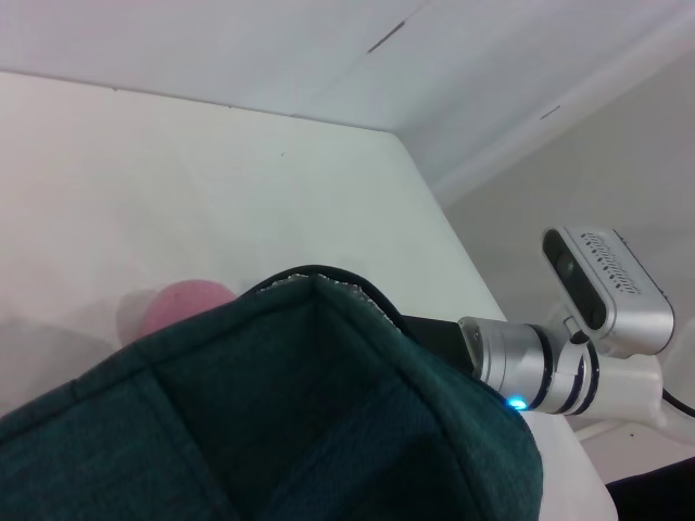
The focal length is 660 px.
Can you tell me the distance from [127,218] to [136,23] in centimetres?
12.0

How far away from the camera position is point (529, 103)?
3.296 ft

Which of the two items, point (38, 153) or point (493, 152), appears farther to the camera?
point (493, 152)

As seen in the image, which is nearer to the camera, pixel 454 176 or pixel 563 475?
pixel 563 475

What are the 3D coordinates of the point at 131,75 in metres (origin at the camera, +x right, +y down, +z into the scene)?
(-0.144, -0.131, 0.462)

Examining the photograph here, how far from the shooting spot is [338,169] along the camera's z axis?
70.2 centimetres

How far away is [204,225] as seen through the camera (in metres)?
0.468

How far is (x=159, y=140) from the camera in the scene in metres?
0.477

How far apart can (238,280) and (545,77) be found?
635 millimetres

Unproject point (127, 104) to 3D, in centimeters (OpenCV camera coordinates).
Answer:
(-15.0, -11.2, 47.1)

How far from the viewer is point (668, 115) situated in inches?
46.59

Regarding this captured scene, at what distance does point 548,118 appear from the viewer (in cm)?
112.3

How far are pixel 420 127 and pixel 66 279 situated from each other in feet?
2.062

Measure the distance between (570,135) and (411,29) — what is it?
29.35 inches

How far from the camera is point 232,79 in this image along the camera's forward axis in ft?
1.756

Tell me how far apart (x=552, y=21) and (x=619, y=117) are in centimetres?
55.2

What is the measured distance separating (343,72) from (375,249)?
0.579 feet

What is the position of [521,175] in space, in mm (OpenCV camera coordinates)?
(353, -171, 1291)

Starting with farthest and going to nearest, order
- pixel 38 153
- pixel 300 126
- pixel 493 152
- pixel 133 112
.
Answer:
1. pixel 493 152
2. pixel 300 126
3. pixel 133 112
4. pixel 38 153

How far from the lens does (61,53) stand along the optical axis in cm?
40.5

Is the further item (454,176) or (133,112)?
(454,176)

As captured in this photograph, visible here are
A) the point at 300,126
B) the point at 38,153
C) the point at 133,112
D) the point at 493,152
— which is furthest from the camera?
the point at 493,152

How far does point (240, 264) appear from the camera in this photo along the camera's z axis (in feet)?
1.570
